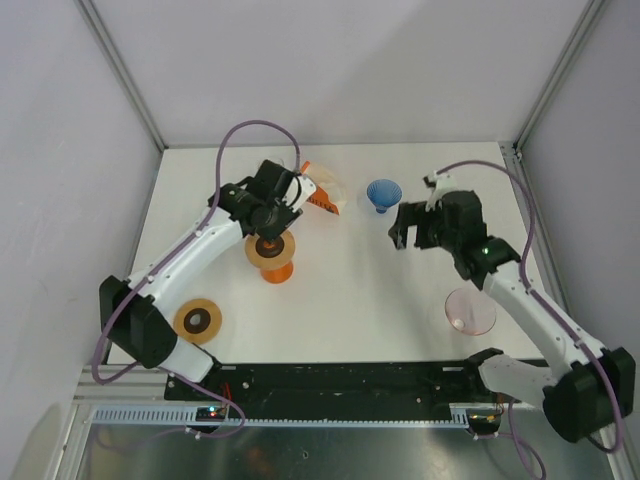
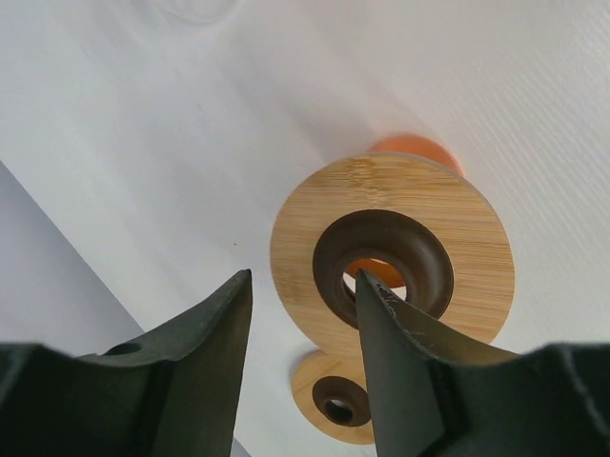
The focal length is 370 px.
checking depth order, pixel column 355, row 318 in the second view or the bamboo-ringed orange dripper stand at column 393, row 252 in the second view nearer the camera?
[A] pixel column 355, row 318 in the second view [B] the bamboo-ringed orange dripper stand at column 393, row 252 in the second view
B
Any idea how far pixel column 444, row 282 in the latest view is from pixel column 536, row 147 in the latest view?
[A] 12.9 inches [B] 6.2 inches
B
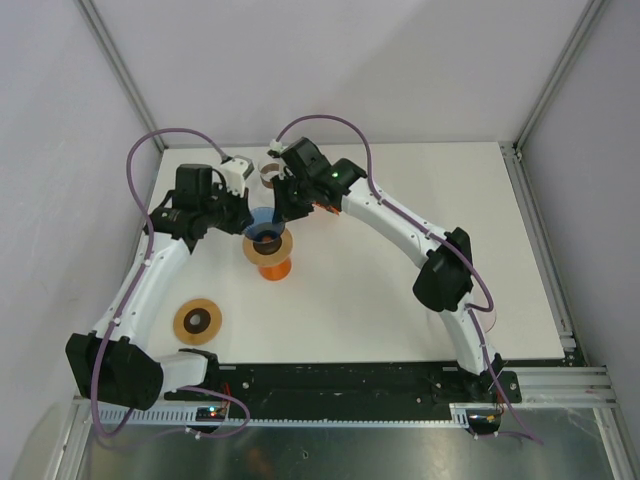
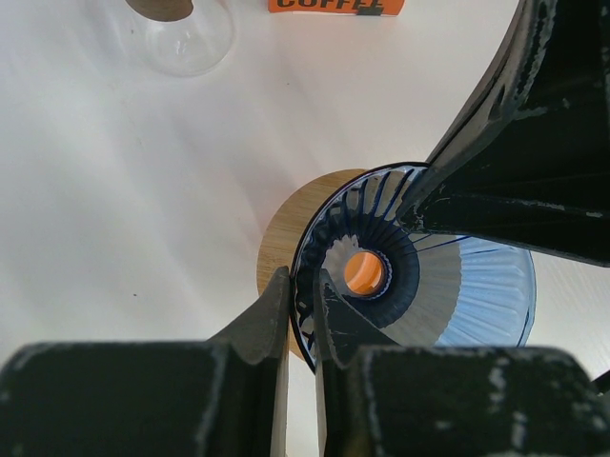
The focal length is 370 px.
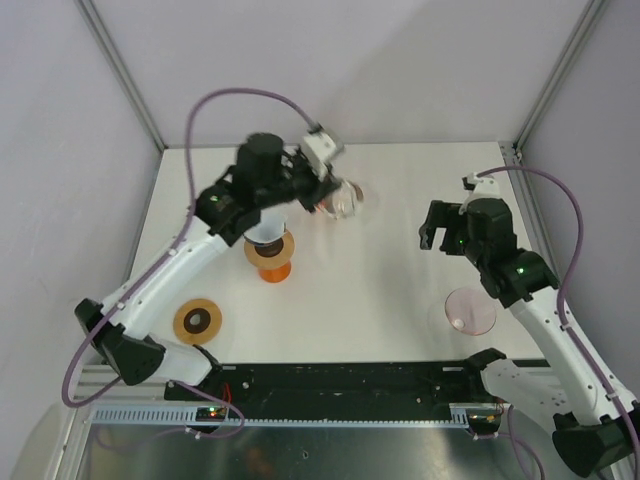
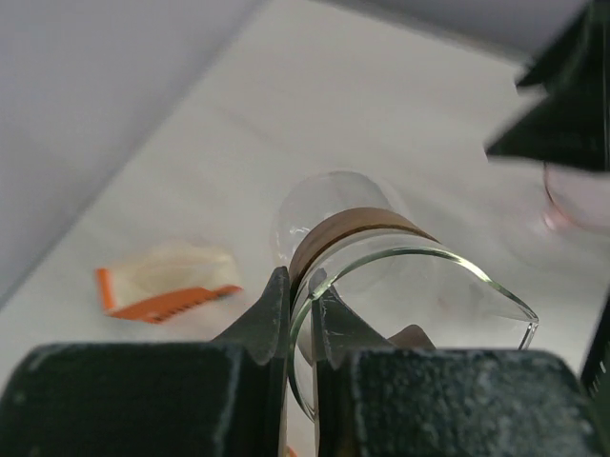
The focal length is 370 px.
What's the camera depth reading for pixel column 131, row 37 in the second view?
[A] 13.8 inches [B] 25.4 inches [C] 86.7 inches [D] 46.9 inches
A
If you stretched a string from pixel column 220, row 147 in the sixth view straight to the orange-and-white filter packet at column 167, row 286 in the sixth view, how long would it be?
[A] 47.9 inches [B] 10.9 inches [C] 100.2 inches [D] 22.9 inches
B
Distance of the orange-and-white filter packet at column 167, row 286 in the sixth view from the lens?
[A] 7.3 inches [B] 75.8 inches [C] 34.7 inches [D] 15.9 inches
D
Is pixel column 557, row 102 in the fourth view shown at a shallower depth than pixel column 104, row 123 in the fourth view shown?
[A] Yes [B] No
A
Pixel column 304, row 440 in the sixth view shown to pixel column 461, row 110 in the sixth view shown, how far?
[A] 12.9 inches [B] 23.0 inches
B
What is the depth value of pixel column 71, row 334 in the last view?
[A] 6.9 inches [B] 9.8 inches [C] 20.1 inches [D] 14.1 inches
C
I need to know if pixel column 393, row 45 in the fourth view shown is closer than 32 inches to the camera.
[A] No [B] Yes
B
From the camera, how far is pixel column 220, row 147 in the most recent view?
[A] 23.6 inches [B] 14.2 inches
A
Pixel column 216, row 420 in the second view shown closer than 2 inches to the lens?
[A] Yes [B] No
B
